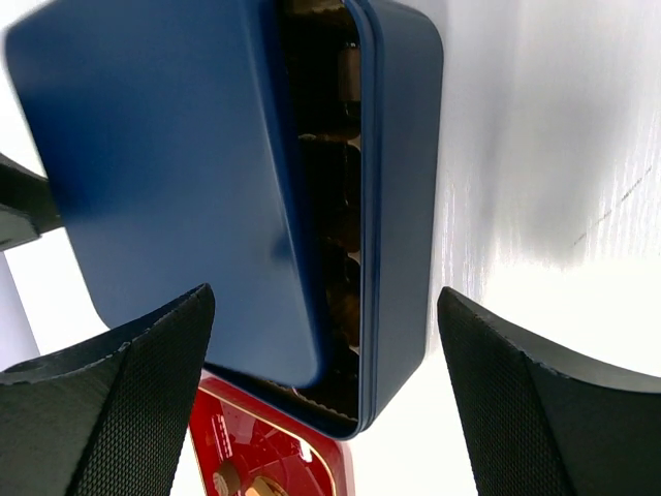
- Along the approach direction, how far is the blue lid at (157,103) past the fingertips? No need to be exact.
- roughly 0.07 metres
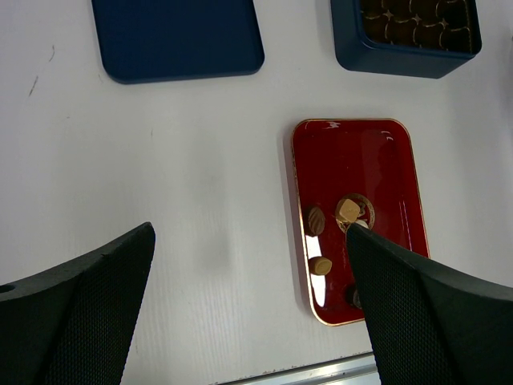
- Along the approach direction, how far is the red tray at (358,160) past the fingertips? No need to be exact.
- roughly 0.21 metres
